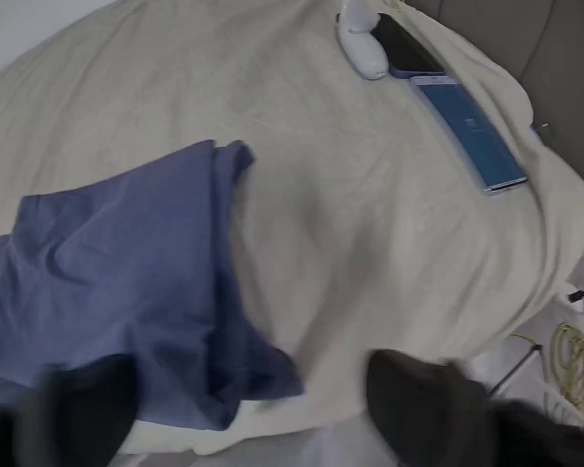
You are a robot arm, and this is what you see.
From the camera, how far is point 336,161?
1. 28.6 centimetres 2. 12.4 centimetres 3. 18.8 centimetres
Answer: 3. 18.8 centimetres
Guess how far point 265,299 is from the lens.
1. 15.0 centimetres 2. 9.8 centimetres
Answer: 1. 15.0 centimetres
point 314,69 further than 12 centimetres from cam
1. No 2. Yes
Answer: 2. Yes
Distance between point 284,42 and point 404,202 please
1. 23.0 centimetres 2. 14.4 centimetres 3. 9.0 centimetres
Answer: 1. 23.0 centimetres
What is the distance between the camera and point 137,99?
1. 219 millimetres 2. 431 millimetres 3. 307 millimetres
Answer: 1. 219 millimetres
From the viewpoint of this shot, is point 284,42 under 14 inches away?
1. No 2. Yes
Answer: 2. Yes
